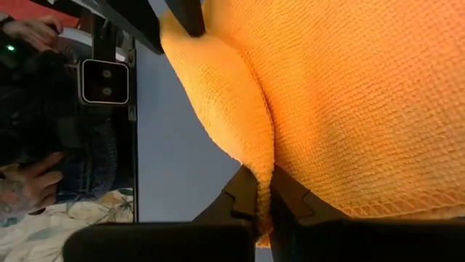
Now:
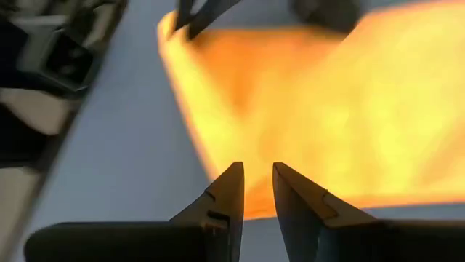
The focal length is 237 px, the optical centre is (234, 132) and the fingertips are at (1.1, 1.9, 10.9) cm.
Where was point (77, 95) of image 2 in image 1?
[130, 109]
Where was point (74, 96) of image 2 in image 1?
[129, 109]
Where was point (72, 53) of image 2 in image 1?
[105, 74]
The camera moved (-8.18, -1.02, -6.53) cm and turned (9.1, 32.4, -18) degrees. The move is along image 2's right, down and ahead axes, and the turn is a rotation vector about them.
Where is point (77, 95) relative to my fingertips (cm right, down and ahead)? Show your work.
In image 1: (130, 109)
Lens distortion: small
With the camera's turn undone = (130, 109) rotated by (-9.1, -32.4, 18) degrees = (-92, 66)
Shift in x = -92 - 77 = -169 px
Pixels from centre = -92 - 234 = -326 px
Depth = (focal length * move right - pixels from centre * move ahead) / shift = (237 * (-8.18) - (-326) * (-6.53)) / (-169) = (-1938.66 - 2128.78) / (-169) = -4067.44 / (-169) = 24.1 cm
Right of the camera ~ -16.2 cm
Down from the camera ~ -3.8 cm
Offset = (right, down, depth) - fingertips = (-16.2, -3.8, 24.1) - (1.1, 1.9, 10.9) = (-17.3, -5.7, 13.2) cm
Is that point where the fingertips would close? no
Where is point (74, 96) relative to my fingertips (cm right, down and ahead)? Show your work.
In image 1: (129, 109)
Lens distortion: small
With the camera's turn undone = (129, 109) rotated by (-9.1, -32.4, 18) degrees = (-94, 66)
Shift in x = -94 - 74 = -168 px
Pixels from centre = -94 - 234 = -328 px
Depth = (focal length * move right - pixels from centre * move ahead) / shift = (237 * (-8.18) - (-328) * (-6.53)) / (-168) = (-1938.66 - 2141.84) / (-168) = -4080.5 / (-168) = 24.3 cm
Right of the camera ~ -16.6 cm
Down from the camera ~ -3.7 cm
Offset = (right, down, depth) - fingertips = (-16.6, -3.7, 24.3) - (1.1, 1.9, 10.9) = (-17.7, -5.6, 13.4) cm
Is that point where the fingertips would close? no
